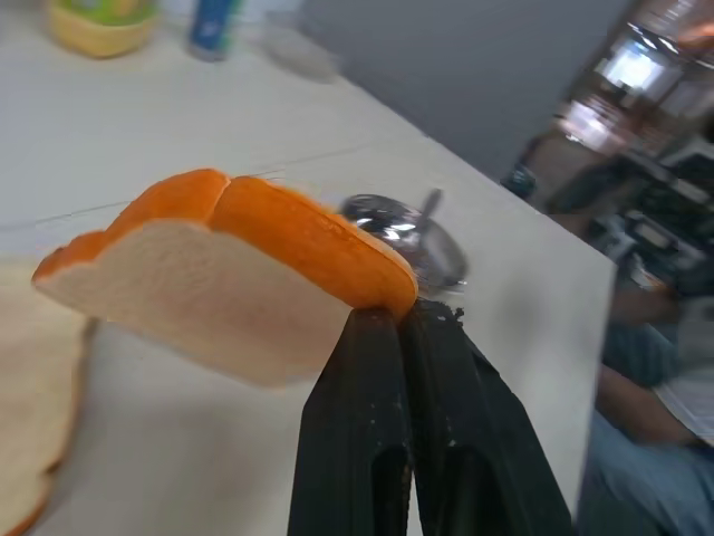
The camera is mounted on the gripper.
Tell me how far into the scene the surface at (350, 276) sits, measured from the camera.
83 mm
Tell me which of the steel dish near (406, 229) and the surface at (349, 80) sits nearer to the lens.
the steel dish near (406, 229)
Determine whether the surface at (340, 283) or the lifted bread slice near (213, 279) is closer to the camera.
the surface at (340, 283)
Is the surface at (502, 338) further away from the camera than the surface at (434, 306)? (Y/N)
Y
